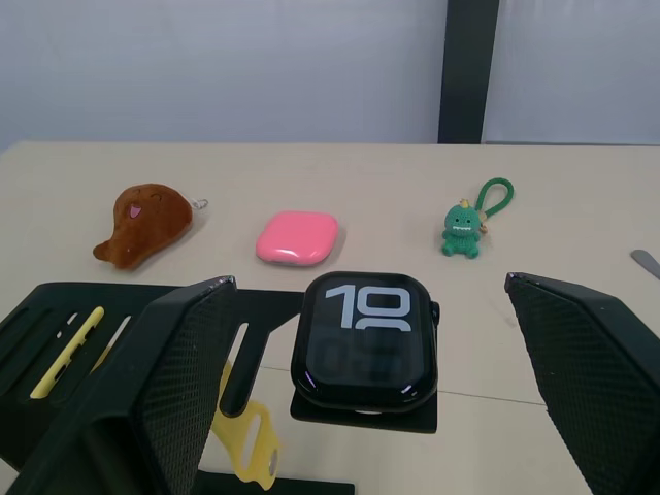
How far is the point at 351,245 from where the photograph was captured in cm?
41.7

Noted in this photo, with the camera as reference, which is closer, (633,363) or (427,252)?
(633,363)

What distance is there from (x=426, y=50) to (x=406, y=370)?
0.702 meters

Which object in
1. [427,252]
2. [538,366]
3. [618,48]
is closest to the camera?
[538,366]

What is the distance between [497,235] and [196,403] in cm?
38.7

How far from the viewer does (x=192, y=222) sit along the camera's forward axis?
0.462 m

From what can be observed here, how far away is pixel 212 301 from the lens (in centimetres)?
8.7

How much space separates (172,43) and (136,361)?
2.725 feet

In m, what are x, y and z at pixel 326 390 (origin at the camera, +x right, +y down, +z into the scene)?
(-0.001, 0.033, 0.093)

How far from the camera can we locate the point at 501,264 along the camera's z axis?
37.7 centimetres

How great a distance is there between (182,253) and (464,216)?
0.292 metres

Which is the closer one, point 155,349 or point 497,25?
point 155,349

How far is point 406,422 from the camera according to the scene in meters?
0.089

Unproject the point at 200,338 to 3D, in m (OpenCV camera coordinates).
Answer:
(-0.025, 0.018, 0.079)

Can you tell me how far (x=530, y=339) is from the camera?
0.309 ft

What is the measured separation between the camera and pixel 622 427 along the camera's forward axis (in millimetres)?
64

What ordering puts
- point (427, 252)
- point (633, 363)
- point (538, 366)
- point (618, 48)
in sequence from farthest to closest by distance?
point (618, 48) > point (427, 252) > point (538, 366) > point (633, 363)

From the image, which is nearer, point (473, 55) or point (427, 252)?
point (427, 252)

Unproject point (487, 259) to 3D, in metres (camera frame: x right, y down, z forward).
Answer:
(0.149, 0.013, 0.384)

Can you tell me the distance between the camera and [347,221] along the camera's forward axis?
450 mm

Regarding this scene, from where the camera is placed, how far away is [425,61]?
0.692 metres

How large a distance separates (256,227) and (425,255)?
0.620 feet

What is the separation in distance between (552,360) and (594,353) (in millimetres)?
15
